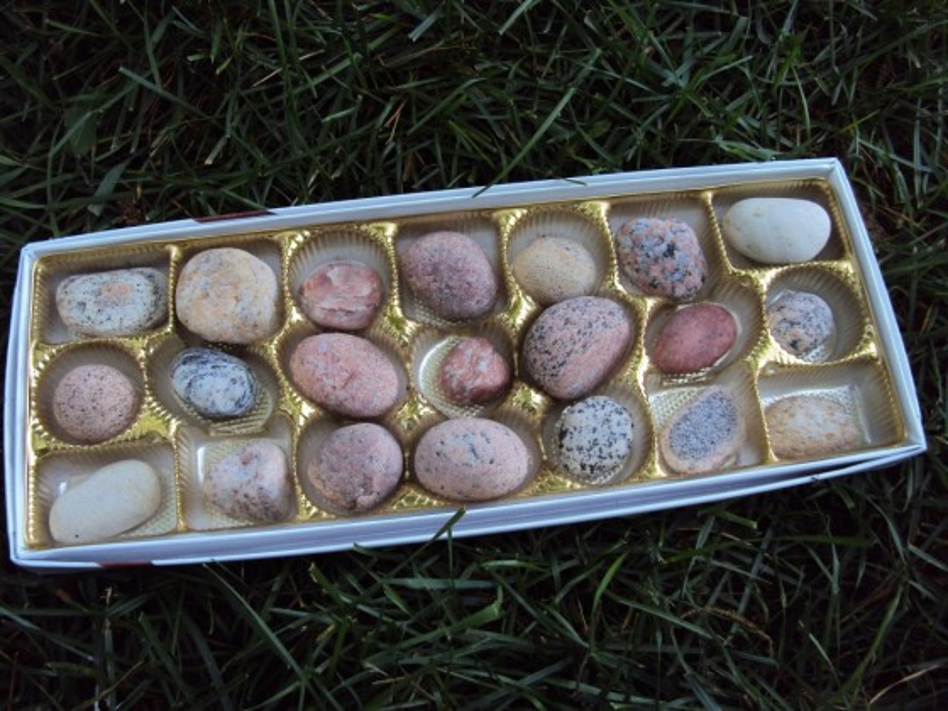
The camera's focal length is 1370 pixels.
direct distance the oval pebble at column 471, row 459–the white oval stone at column 105, row 503: 11.2 cm
length of the box of chocolates at column 446, row 363: 27.9 cm
the white oval stone at column 105, row 503 length: 3.7 cm
the oval pebble at column 471, row 459 width (real): 2.4 cm
the white oval stone at column 105, row 503 measured width: 2.0 cm
